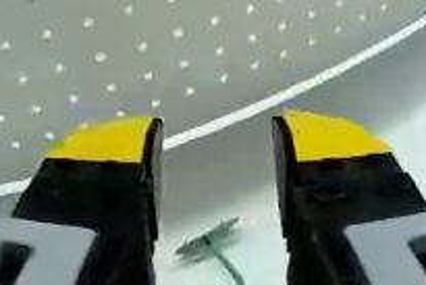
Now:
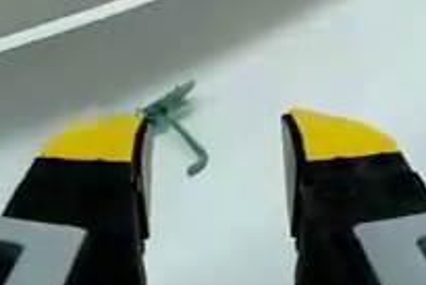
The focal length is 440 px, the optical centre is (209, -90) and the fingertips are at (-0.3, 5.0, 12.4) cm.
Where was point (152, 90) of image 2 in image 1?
[200, 223]
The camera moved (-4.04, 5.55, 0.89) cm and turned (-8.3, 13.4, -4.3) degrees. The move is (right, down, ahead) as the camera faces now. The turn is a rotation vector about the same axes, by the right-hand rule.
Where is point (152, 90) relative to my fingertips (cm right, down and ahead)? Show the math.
Same point in image 1: (200, 223)
Lens distortion: noticeable, but triangulation still works here
Without the rotation = (200, 223) rotated by (8.3, -13.4, 4.3) degrees = (80, 139)
Shift in x = 80 − 152 = -72 px
Pixels from centre = 80 − 209 = -129 px
Depth = (focal length × move right − pixels from centre × move ahead) ÷ shift = (440 × (-4.04) − (-129) × 0.89) ÷ (-72) = (-1777.6 − (-114.81)) ÷ (-72) = -1662.79 ÷ (-72) = 23.1 cm
Right of the camera ≈ -3.2 cm
Down from the camera ≈ 10.1 cm
From the fingertips = (right, down, depth) − fingertips = (-3.2, 10.1, 23.1) − (-0.3, 5.0, 12.4) = (-2.9, 5.1, 10.7) cm
Is that point where the fingertips would close? no
